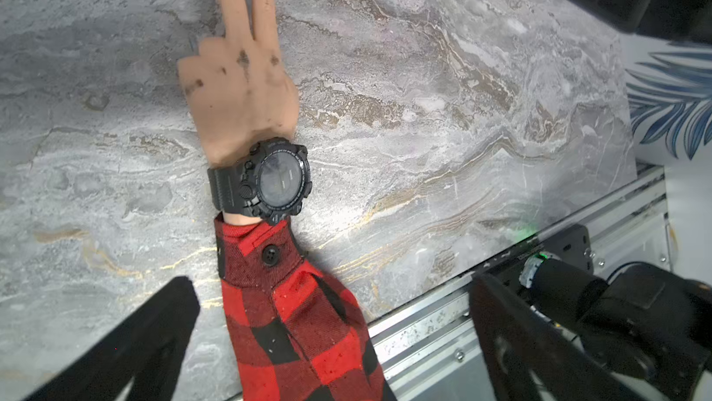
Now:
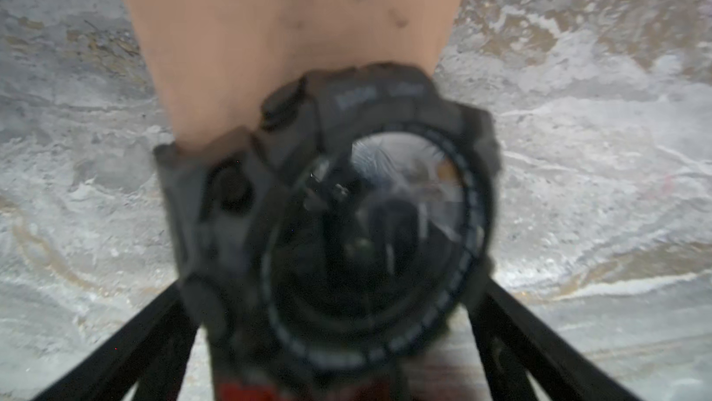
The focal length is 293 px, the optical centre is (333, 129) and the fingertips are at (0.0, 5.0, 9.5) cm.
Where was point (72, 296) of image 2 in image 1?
[117, 283]
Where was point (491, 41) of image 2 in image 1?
[316, 122]
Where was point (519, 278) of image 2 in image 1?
[347, 217]
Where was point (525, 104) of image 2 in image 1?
[333, 143]
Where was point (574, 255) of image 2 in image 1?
[364, 202]
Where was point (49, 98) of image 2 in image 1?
[116, 170]
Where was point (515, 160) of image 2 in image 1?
[333, 166]
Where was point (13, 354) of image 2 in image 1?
[68, 337]
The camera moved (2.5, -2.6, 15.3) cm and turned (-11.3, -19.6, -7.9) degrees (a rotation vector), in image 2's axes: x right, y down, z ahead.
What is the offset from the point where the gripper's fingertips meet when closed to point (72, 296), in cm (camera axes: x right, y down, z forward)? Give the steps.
Same point in image 1: (117, 283)
Lens distortion: small
Corrected for the turn = (117, 283) rotated by (11.3, 19.6, 7.9) degrees = (242, 180)
Parallax in x = 242 - 72 = 170 px
Pixels from centre = 242 - 333 = -91 px
Depth = (focal length * move right - pixels from centre * move ahead) / parallax = (293 * 2.5 - (-91) * 15.3) / 170 = (732.5 - (-1392.3)) / 170 = 2124.8 / 170 = 12.5 cm
Right of the camera: about -11.2 cm
Down from the camera: about 6.7 cm
From the fingertips = (right, down, depth) - fingertips = (-11.2, 6.7, 12.5) - (0.0, 5.0, 9.5) = (-11.2, 1.7, 3.0) cm
Would closing now pinch that exact spot? no
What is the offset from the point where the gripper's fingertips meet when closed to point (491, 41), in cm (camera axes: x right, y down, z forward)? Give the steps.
Same point in image 1: (316, 122)
Lens distortion: small
Corrected for the turn = (316, 122) rotated by (11.3, 19.6, 7.9) degrees = (425, 66)
Parallax in x = 425 - 491 = -66 px
Pixels from centre = 425 - 333 = 92 px
Depth = (focal length * move right - pixels from centre * move ahead) / parallax = (293 * 2.5 - 92 * 15.3) / (-66) = (732.5 - 1407.6) / (-66) = -675.1 / (-66) = 10.2 cm
Right of the camera: about 5.5 cm
Down from the camera: about -2.9 cm
From the fingertips = (right, down, depth) - fingertips = (5.5, -2.9, 10.2) - (0.0, 5.0, 9.5) = (5.5, -7.9, 0.7) cm
Would closing now pinch that exact spot? no
